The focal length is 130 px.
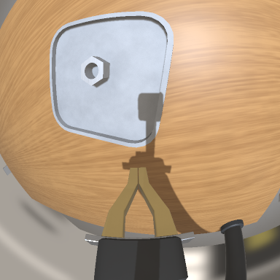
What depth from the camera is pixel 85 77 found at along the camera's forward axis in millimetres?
158

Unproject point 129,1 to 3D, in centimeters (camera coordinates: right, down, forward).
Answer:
(-1.4, -20.1, 10.6)

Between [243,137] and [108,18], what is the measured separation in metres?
0.281

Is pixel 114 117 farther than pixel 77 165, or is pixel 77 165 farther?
pixel 77 165

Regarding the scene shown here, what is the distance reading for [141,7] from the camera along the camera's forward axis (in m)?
0.109

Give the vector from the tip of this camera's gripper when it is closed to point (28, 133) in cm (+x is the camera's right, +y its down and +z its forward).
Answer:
(-36.5, -6.2, 14.3)

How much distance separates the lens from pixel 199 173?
222mm

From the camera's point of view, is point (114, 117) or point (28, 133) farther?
point (28, 133)

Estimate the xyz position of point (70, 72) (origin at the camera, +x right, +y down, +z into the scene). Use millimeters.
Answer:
(-122, -118, 179)

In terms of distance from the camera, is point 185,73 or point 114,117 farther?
point 114,117

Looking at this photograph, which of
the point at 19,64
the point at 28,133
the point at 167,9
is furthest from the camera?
the point at 28,133

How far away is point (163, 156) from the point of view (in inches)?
8.72

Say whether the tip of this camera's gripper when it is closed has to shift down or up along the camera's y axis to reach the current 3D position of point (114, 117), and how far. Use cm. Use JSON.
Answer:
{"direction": "up", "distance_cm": 7.6}

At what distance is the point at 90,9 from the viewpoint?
4.62 inches

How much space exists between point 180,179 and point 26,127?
0.464 metres

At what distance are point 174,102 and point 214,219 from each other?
1.232 feet

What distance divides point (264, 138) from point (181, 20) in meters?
0.237

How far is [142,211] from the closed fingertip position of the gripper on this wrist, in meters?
0.246

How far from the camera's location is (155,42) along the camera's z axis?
0.438ft

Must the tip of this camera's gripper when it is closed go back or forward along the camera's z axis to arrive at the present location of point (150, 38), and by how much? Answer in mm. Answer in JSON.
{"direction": "back", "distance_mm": 29}

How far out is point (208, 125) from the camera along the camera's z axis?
0.574ft

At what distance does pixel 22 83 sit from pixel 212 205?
0.598 metres

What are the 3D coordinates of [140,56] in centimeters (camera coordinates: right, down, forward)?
(0.1, -11.4, 14.8)

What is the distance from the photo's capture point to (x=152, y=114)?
0.610 feet

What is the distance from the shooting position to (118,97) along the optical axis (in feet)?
0.606

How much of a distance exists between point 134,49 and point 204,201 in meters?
0.341

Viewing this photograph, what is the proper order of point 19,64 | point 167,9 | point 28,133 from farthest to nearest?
point 28,133 → point 19,64 → point 167,9
